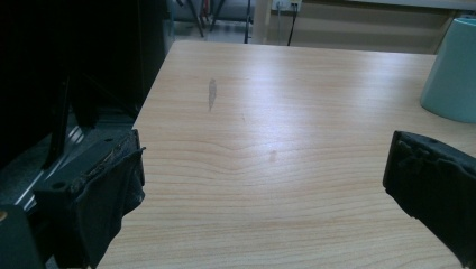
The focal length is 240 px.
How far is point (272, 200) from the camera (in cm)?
16.9
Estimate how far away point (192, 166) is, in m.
0.189
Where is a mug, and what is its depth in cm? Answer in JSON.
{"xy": [451, 70], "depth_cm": 27.2}
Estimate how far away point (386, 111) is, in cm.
29.6
